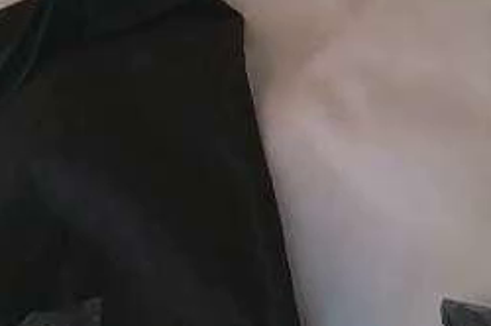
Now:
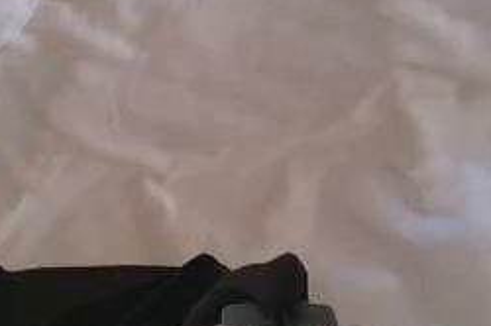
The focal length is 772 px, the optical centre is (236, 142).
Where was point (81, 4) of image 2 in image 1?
out of view
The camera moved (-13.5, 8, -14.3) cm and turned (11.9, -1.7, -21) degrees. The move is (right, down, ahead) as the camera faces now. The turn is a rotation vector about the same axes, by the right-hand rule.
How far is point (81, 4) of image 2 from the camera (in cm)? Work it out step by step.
Match in image 1: out of view, so can't triangulate
Depth by eye ≈ 85.5 cm
